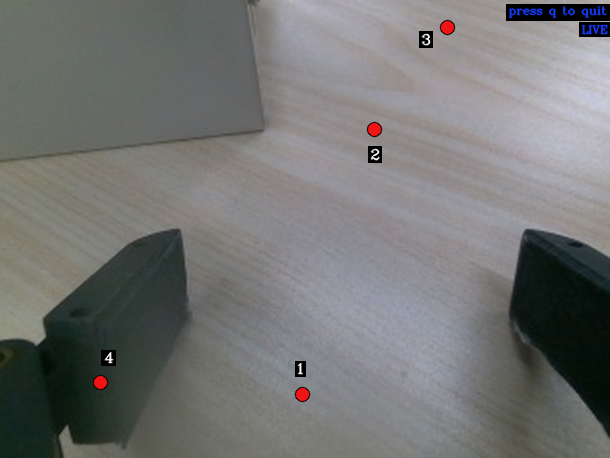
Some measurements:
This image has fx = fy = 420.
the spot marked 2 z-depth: 0.136 m
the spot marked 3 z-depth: 0.158 m
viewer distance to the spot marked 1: 0.098 m
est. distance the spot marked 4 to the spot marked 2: 0.107 m
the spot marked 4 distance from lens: 0.062 m
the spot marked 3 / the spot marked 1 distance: 0.143 m
